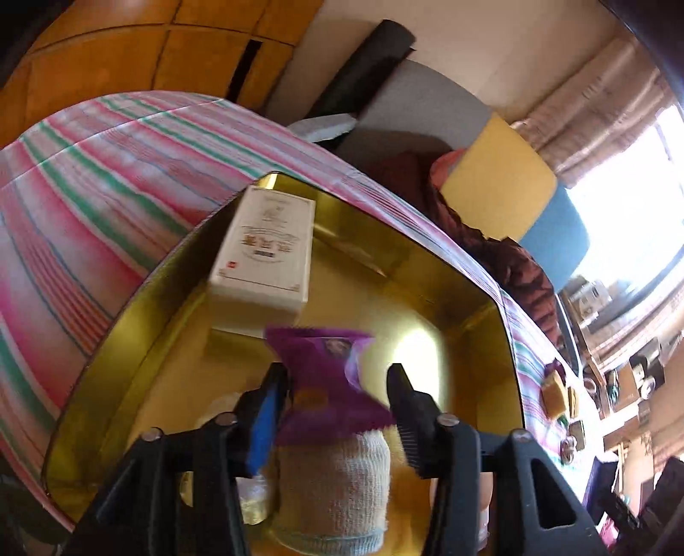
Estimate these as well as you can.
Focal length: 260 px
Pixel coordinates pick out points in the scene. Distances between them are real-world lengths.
(1) Judging from the image, how far is the point at (222, 141) from the point at (155, 340)? Tell me briefly.
Solution: Just about 0.296 metres.
(2) Depth of the point at (337, 477) from the viewer? Tell me briefly.
Solution: Close to 0.093 metres.
(3) camera to the point at (155, 340) longer than camera to the point at (255, 140)? Return a boolean.
Solution: False
